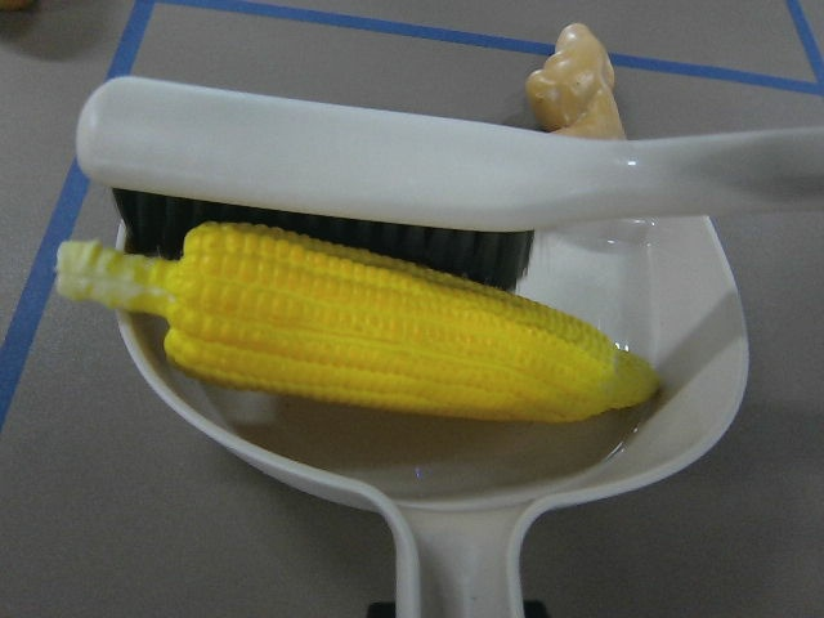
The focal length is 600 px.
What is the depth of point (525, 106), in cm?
31.8
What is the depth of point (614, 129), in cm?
28.4
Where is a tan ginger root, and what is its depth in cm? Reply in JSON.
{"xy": [571, 97], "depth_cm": 28.8}
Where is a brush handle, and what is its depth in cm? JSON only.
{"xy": [152, 135], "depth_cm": 14.8}
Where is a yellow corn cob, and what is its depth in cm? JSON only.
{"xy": [271, 309], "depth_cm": 16.0}
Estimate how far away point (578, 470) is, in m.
0.222
